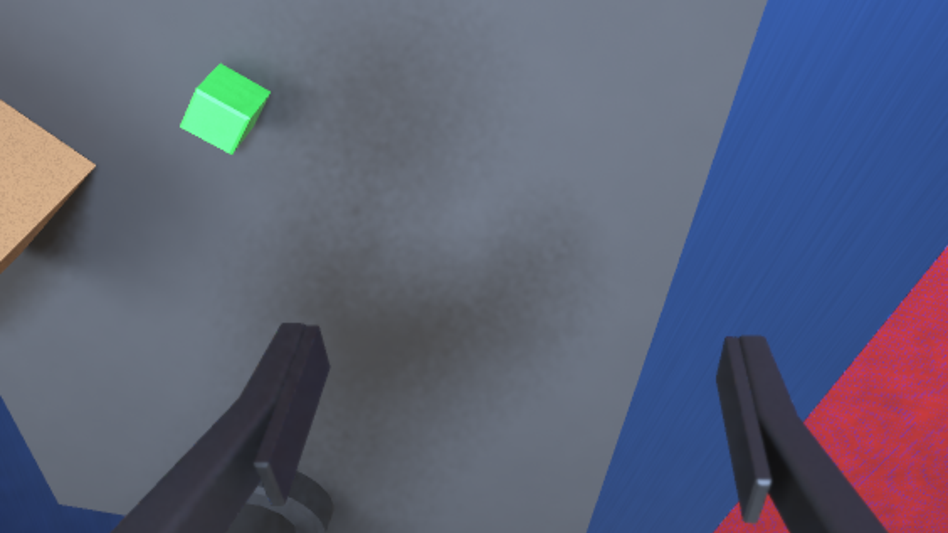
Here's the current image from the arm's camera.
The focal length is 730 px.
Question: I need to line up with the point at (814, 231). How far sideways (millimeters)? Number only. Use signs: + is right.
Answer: 114

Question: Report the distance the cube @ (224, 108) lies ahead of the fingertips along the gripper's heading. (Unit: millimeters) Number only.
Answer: 140

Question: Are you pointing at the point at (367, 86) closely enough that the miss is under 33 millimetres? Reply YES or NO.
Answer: NO

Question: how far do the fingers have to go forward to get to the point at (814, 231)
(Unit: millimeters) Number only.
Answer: 147

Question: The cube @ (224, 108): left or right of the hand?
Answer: left

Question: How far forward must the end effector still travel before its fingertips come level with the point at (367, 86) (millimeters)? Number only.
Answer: 158

